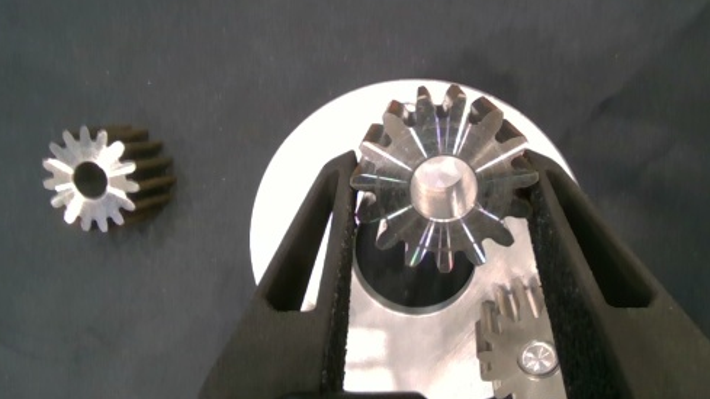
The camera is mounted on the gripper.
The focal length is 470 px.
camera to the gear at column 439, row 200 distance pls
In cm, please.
10.6 centimeters.
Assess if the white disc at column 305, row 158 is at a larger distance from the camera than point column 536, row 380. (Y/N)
Y.
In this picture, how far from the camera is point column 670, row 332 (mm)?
69 millimeters.
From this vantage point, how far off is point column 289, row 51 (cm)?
19.2 centimeters.
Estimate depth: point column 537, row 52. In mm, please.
171 millimeters.
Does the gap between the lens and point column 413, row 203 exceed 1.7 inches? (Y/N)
Y.
